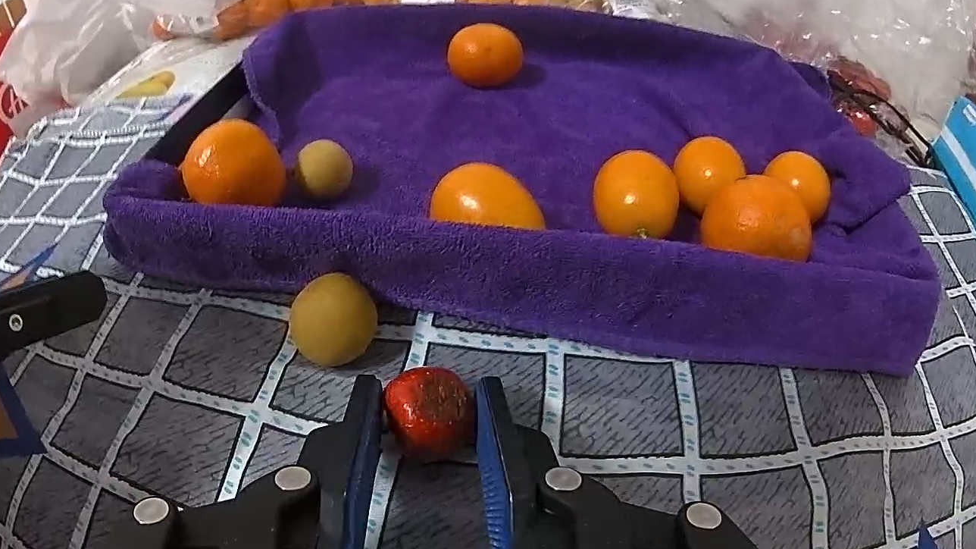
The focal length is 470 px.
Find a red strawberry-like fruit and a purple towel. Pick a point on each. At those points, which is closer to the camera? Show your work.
Red strawberry-like fruit: pixel (429, 406), depth ~ 10.7 cm
Purple towel: pixel (362, 78), depth ~ 26.2 cm
Compare the depths: 10.7 < 26.2
Answer: red strawberry-like fruit
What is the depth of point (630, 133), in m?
0.20
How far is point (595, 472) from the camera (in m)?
0.11
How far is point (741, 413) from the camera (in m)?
0.12
